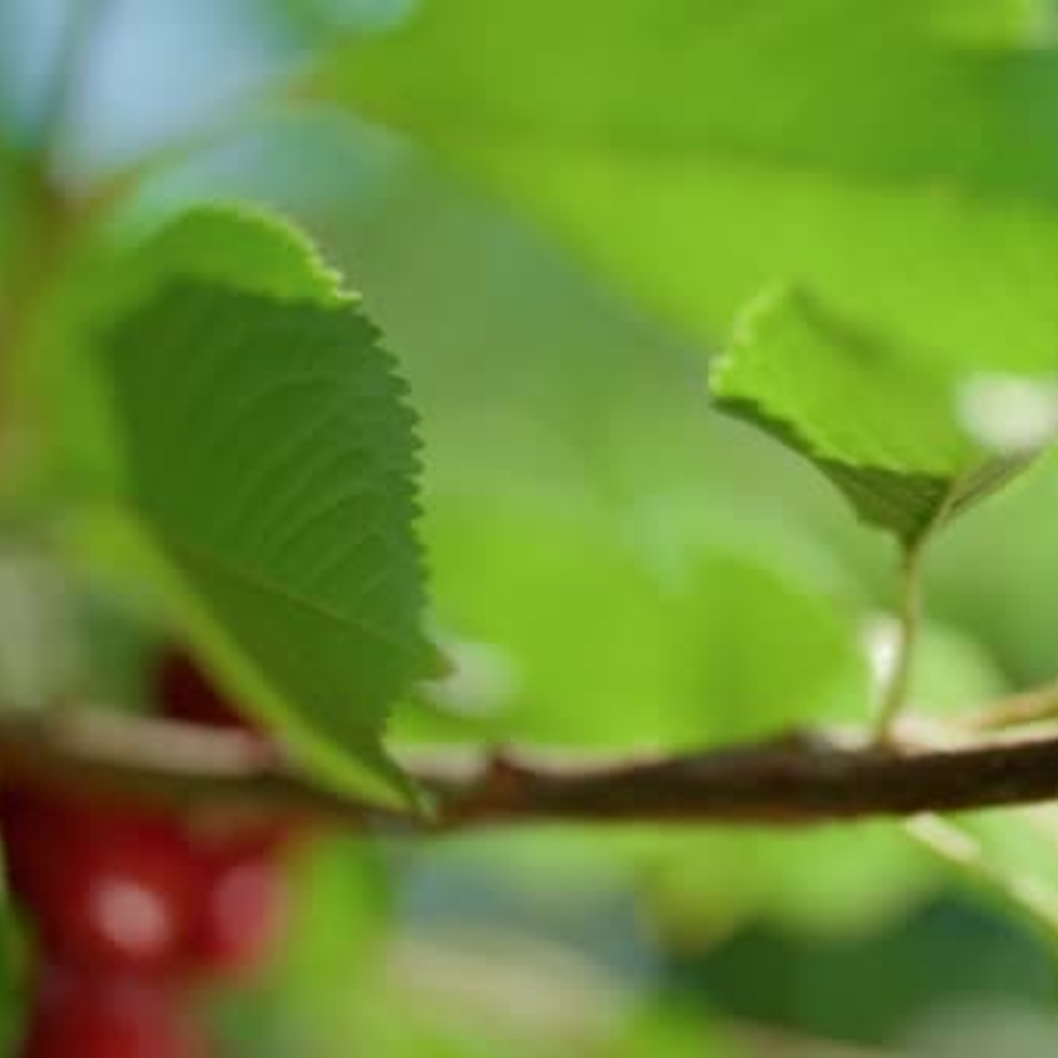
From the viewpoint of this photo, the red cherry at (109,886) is 0.375m away.
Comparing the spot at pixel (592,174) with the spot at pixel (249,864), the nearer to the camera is the spot at pixel (592,174).
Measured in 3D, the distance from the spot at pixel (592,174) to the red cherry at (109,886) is 0.099m.
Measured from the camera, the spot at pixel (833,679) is 0.356m away.
